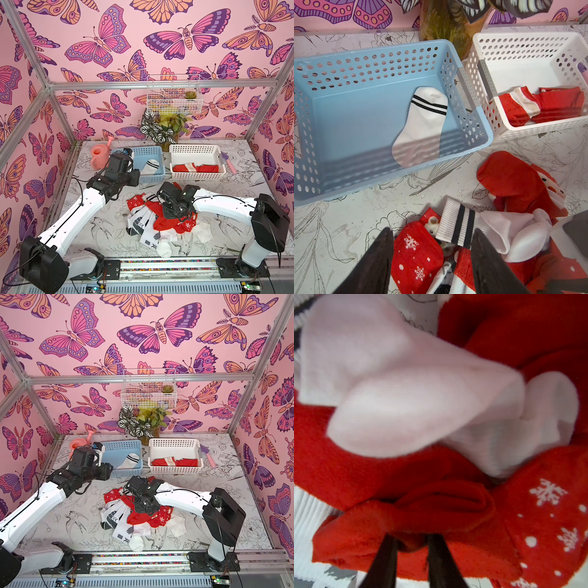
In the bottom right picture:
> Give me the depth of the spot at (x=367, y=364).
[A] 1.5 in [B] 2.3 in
[B]
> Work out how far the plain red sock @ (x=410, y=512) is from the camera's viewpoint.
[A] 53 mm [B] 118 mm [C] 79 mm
[C]
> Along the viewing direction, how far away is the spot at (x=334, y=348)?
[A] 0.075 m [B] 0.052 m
[B]
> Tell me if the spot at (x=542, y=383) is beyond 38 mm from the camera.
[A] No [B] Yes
[B]
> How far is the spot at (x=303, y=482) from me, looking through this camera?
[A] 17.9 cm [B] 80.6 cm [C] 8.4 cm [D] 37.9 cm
[C]
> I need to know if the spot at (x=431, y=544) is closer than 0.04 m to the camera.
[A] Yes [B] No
[B]
